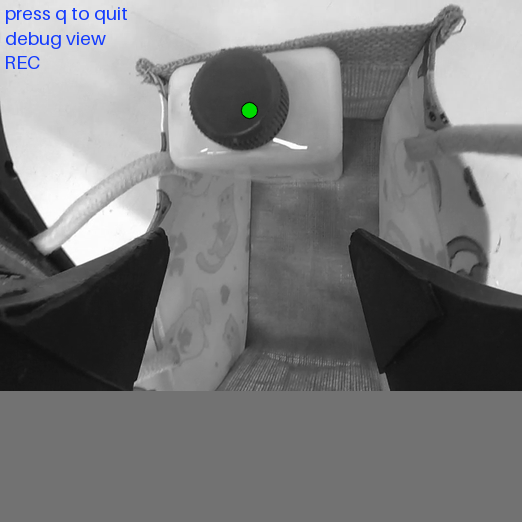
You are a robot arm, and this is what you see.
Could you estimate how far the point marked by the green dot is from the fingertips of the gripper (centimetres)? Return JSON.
{"estimate_cm": 6.2}
